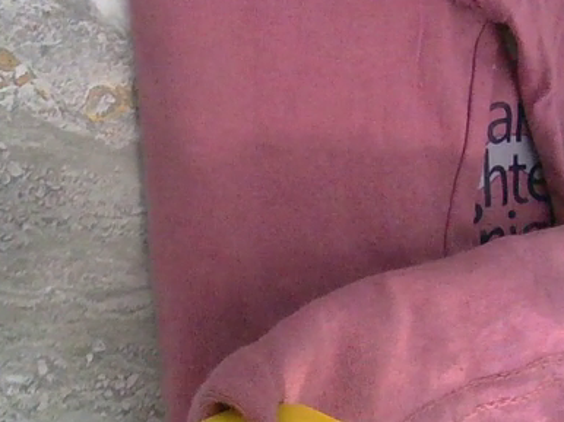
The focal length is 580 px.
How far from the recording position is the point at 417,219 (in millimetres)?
173

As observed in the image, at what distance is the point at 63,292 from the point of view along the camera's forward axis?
5.34 inches

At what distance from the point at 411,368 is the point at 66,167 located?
3.62 inches

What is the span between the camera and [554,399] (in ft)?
0.48

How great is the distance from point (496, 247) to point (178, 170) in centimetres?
8.3

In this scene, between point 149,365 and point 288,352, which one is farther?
point 149,365

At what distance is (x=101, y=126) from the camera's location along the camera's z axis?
0.14m

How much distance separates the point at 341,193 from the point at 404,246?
0.03 metres

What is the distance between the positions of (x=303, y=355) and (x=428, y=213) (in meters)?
0.08

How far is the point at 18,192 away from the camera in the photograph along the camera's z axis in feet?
0.43

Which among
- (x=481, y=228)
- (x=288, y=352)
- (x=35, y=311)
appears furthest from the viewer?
(x=481, y=228)

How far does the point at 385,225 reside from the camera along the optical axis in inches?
6.61

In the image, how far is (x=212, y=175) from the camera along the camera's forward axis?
146mm

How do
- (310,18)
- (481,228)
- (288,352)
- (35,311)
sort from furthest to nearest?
1. (481,228)
2. (310,18)
3. (35,311)
4. (288,352)

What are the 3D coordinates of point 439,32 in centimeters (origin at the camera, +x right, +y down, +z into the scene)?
(4.7, -5.4, 17.6)

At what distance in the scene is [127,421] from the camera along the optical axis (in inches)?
5.63

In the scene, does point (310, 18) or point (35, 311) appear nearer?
point (35, 311)

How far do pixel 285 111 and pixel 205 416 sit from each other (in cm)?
9.0

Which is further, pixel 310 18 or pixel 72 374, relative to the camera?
pixel 310 18

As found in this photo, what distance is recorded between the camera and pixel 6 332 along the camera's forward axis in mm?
130

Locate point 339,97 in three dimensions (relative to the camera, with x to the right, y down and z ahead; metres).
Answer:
(0.016, -0.032, 0.162)

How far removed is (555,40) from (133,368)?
16.8 cm

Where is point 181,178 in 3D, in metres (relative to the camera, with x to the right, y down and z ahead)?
(-0.025, -0.008, 0.143)
